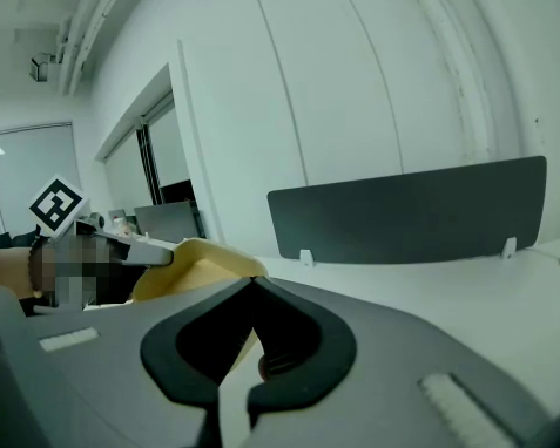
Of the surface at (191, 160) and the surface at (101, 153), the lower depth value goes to the surface at (191, 160).
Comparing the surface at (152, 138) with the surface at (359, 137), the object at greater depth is the surface at (152, 138).
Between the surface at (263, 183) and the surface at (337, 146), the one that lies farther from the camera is the surface at (263, 183).
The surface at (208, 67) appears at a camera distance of 53.7 cm.
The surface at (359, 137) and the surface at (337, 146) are 7.0 cm apart.
